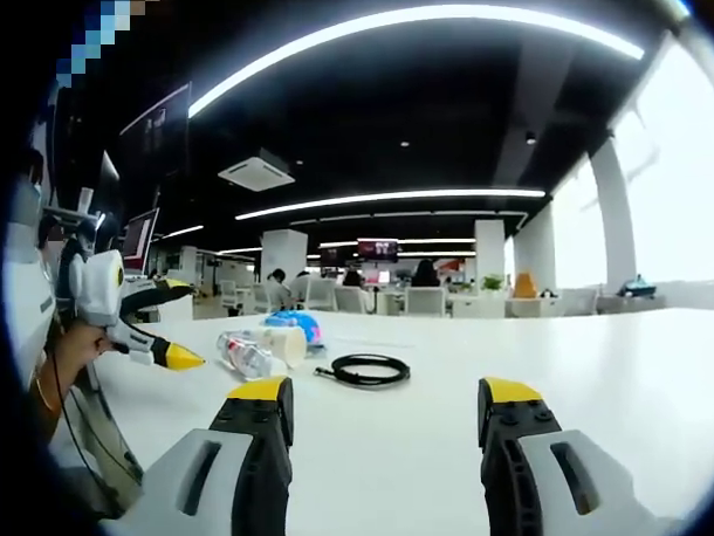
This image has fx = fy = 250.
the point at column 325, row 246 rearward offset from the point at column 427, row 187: 126 cm
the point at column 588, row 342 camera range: 42 cm
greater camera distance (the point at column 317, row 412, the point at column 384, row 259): the point at column 384, row 259
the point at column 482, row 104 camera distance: 232 cm
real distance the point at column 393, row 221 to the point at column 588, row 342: 545 cm
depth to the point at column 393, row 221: 571 cm
